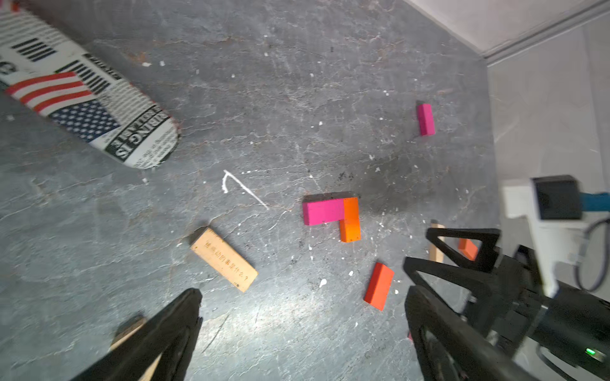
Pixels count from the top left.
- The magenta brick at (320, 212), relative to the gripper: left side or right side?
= right
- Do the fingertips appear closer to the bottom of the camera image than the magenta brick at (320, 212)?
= yes
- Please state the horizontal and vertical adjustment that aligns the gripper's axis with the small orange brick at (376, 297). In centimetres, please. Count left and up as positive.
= (-11.1, -20.8)
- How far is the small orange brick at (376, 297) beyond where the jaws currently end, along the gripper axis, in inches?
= 6.1
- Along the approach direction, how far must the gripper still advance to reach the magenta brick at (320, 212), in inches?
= 7.1
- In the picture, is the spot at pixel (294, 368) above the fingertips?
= no
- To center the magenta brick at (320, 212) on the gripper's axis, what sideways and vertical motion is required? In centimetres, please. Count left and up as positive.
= (-2.3, -7.7)
